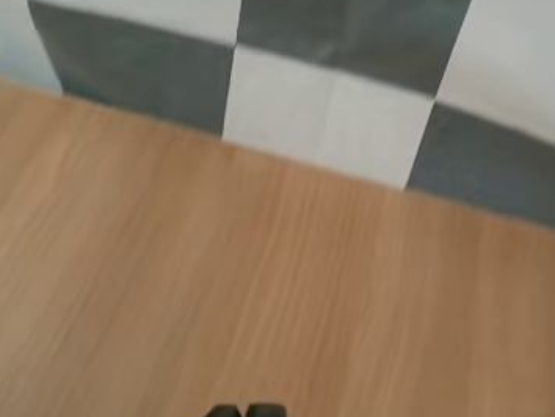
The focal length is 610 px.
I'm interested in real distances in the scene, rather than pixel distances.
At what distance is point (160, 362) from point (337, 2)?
27.3 centimetres

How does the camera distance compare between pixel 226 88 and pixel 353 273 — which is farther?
pixel 226 88

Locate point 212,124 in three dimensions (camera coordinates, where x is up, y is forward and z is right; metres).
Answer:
(0.068, 0.516, -0.053)

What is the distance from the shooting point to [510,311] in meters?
0.442

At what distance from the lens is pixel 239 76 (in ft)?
1.602

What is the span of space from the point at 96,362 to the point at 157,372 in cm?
3.9

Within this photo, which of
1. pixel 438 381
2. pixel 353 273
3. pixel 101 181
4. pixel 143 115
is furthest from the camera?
pixel 143 115

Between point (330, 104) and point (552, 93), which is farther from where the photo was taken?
point (330, 104)

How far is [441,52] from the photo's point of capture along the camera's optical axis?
429mm

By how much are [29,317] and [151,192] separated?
130 mm

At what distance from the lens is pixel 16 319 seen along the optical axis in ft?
1.312

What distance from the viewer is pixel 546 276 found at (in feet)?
1.521

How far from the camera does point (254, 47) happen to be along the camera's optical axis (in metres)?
0.474

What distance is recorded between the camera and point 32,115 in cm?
51.0

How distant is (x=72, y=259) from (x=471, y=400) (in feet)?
0.956

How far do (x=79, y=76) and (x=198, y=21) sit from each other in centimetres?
12.2

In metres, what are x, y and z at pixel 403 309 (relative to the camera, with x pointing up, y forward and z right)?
(-0.074, 0.434, 0.092)

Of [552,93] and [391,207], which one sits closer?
[552,93]

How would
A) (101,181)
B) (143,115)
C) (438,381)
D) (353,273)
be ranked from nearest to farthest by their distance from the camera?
(438,381)
(353,273)
(101,181)
(143,115)

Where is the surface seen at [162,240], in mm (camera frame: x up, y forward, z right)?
(-24, 449, -83)

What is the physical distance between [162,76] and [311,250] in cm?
18.5

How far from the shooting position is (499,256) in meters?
0.472

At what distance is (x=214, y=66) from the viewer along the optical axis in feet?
1.603
